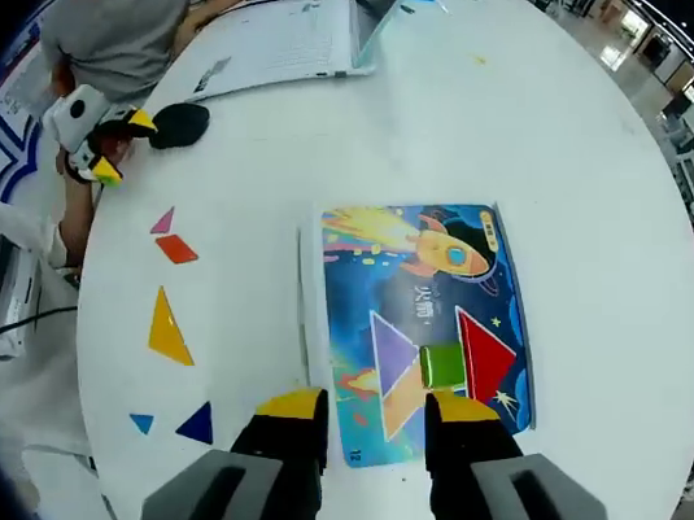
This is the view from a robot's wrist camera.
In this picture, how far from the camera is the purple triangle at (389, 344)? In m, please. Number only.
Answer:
0.185
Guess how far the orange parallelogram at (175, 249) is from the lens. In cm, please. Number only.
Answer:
23.5
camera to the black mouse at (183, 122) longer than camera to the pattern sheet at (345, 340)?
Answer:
Yep
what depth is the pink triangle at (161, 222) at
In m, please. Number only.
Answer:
0.244
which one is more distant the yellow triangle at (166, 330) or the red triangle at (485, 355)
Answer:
yellow triangle
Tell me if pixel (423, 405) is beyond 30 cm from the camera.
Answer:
Nope
